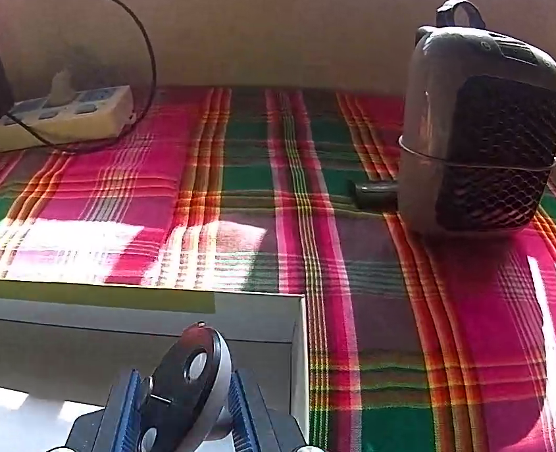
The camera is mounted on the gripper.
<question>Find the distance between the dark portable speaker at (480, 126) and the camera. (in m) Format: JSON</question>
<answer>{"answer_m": 0.201}</answer>
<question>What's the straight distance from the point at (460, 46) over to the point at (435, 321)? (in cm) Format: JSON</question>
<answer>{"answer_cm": 14.7}</answer>
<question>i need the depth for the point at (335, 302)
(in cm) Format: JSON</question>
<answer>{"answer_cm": 21.3}</answer>
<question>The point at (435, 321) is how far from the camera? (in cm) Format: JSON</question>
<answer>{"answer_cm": 20.9}</answer>
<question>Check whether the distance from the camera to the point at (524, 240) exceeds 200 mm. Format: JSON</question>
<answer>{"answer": true}</answer>
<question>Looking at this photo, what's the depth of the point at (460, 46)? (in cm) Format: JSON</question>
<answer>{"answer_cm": 18.6}</answer>
